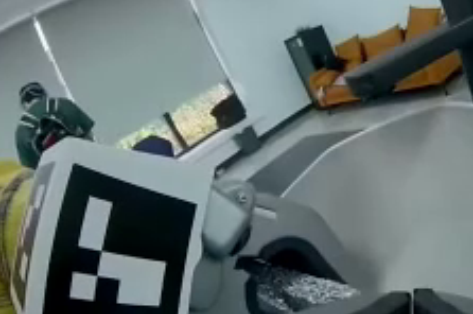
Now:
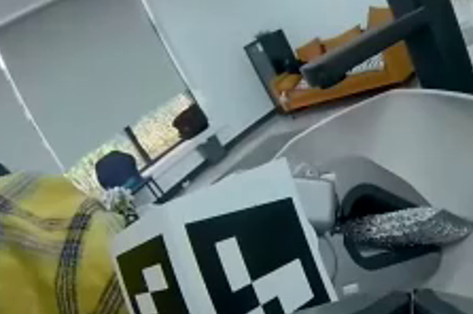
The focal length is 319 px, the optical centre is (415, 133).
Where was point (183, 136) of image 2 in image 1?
[220, 125]
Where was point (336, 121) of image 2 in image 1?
[381, 132]
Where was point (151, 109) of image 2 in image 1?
[190, 97]
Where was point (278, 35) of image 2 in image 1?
[319, 30]
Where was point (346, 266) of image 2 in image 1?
hidden
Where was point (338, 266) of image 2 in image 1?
hidden
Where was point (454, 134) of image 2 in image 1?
out of view
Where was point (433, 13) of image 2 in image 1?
out of view
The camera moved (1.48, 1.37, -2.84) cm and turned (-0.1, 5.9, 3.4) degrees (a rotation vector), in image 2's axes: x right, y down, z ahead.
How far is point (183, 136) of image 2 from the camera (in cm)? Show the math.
Same point in image 1: (220, 125)
Lens distortion: too large to triangulate
Estimated depth ~ 324.0 cm
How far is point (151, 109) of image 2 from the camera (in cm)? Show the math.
Same point in image 1: (190, 97)
Lens distortion: too large to triangulate
Estimated depth ~ 303.2 cm
